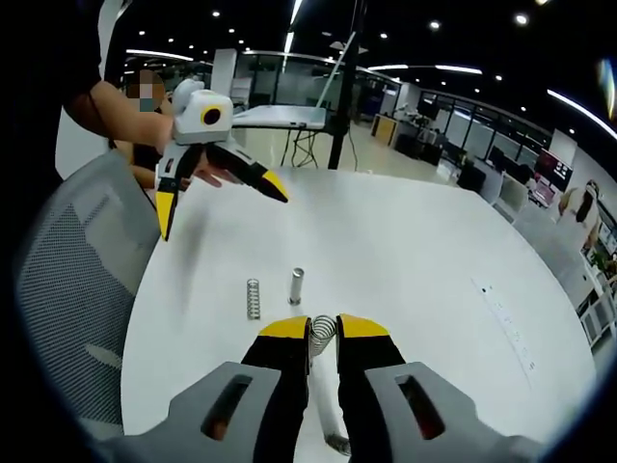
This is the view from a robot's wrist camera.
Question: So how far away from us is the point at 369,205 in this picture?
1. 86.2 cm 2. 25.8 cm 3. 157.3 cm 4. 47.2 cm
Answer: 4

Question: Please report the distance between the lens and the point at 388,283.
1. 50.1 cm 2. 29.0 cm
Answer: 2

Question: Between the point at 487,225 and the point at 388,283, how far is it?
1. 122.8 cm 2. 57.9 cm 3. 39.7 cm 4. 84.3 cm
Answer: 2

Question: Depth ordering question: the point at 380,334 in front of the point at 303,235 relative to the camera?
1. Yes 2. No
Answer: 1

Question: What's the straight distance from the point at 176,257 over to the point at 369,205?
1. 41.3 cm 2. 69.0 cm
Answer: 1

